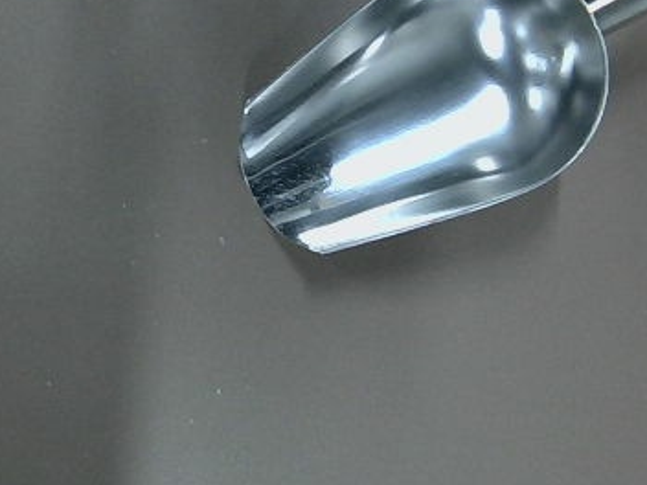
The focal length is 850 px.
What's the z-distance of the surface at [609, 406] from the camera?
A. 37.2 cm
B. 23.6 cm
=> A
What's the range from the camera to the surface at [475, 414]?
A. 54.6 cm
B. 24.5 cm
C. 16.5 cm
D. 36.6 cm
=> D
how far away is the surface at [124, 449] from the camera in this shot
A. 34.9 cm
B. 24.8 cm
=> A
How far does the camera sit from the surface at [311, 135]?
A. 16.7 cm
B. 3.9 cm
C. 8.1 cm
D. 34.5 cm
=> D
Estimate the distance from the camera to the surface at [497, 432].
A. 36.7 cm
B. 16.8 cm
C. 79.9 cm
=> A
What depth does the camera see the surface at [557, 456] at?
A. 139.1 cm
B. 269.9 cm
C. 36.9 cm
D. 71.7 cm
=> C
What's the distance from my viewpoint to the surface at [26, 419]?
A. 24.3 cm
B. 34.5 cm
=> B
